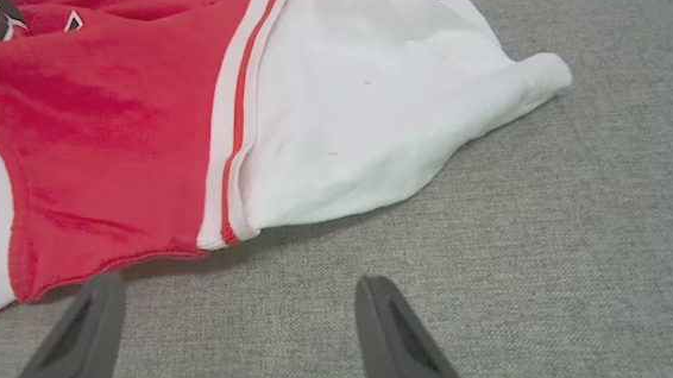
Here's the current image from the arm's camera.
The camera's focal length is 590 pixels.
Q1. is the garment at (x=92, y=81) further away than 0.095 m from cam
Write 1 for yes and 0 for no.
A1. 1

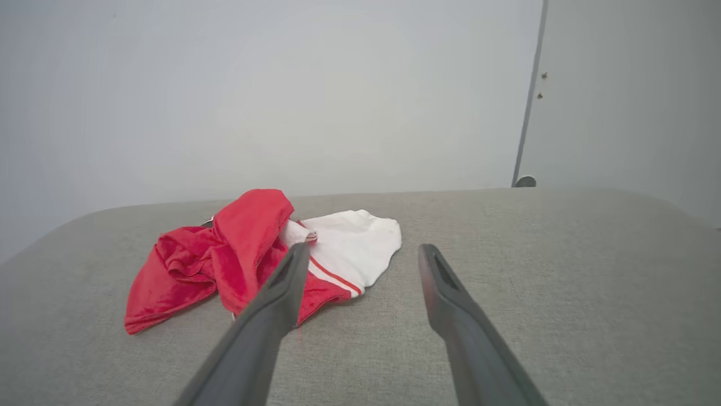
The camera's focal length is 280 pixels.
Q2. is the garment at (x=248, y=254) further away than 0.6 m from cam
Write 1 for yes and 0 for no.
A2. 0

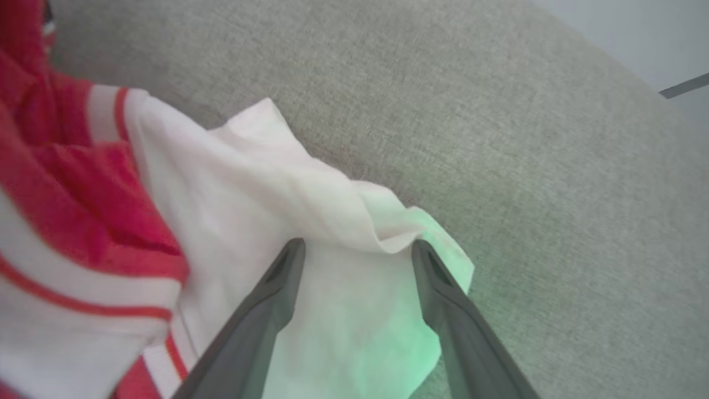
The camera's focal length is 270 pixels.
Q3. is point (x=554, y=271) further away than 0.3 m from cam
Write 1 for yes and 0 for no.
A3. 0

